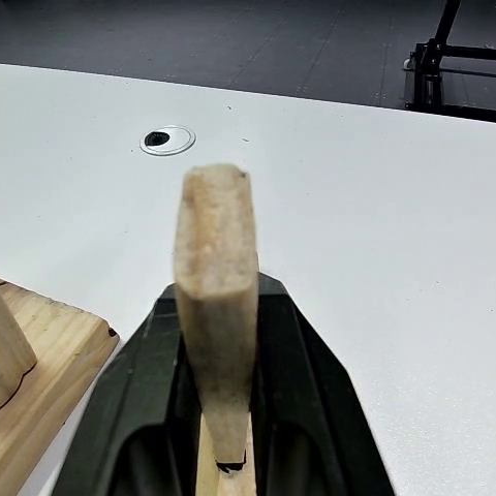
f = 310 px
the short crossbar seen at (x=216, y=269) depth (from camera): 2 in
